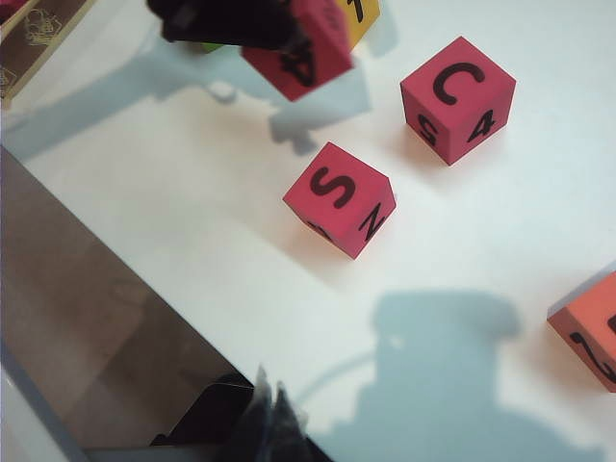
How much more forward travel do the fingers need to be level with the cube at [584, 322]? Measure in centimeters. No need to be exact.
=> Roughly 10 cm.
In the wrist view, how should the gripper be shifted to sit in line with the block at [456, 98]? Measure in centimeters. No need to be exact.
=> Jog 9 cm right and 1 cm up.
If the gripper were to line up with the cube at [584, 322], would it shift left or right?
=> Right, as far as I can tell.
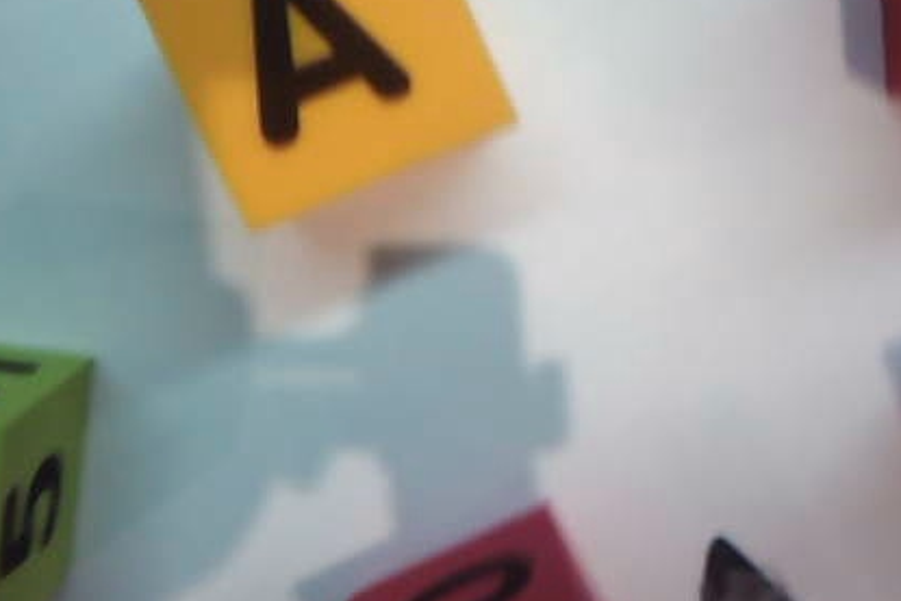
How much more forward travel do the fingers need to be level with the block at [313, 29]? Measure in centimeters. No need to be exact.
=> Roughly 9 cm.
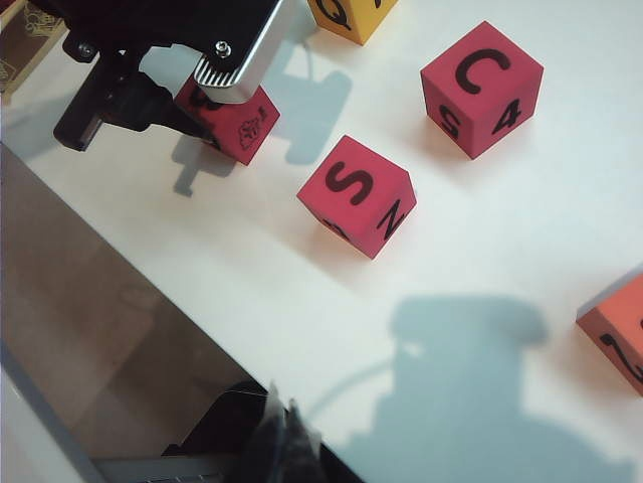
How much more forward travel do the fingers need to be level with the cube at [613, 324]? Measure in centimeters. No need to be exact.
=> Roughly 11 cm.
